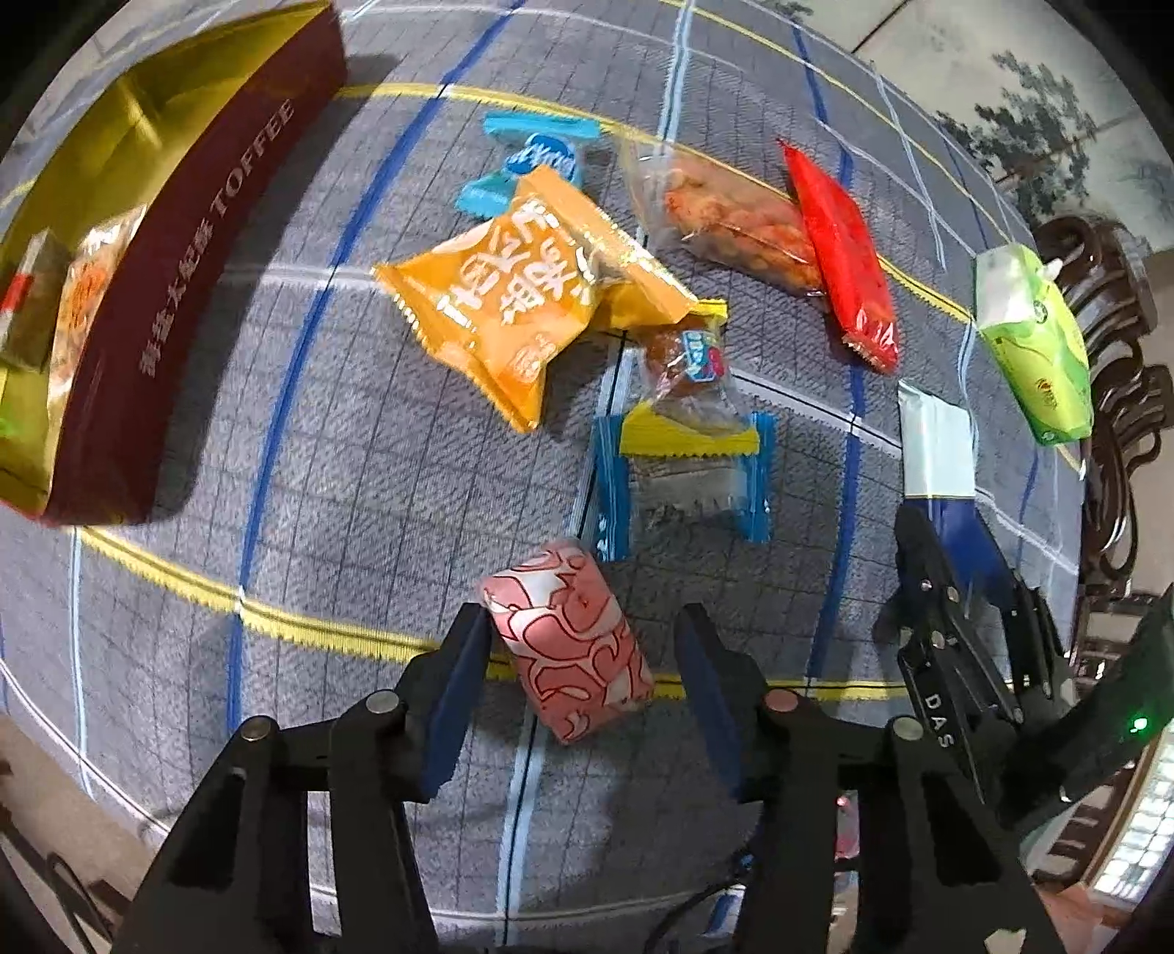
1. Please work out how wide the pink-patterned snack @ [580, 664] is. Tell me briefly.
3.1 cm or so.
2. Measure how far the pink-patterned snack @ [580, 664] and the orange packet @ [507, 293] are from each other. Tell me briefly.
About 9.8 cm, straight-line.
